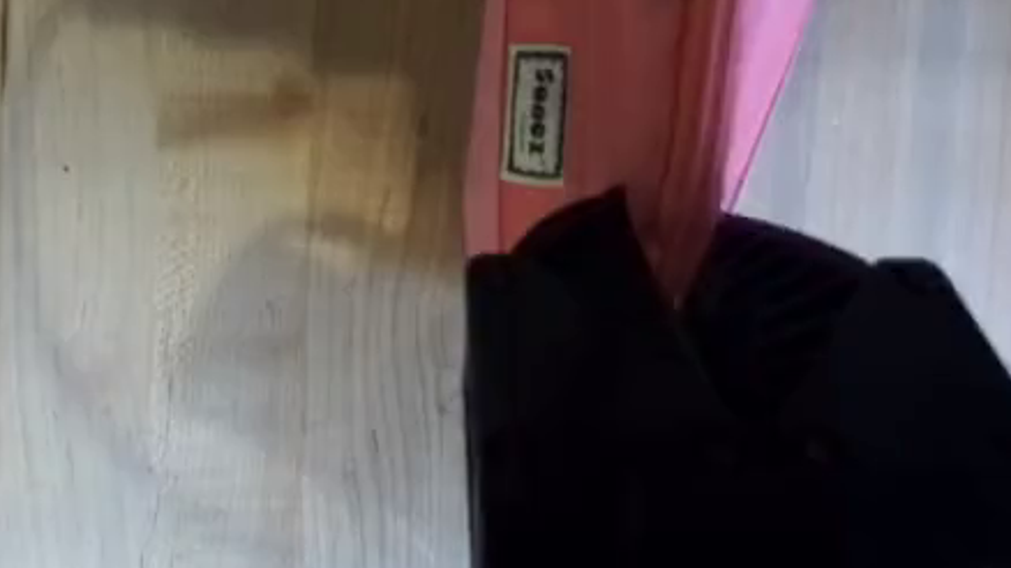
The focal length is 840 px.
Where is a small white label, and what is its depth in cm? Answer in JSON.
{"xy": [536, 63], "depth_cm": 20.8}
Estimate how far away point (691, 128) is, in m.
0.18
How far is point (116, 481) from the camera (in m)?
0.26
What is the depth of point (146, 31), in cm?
25.5
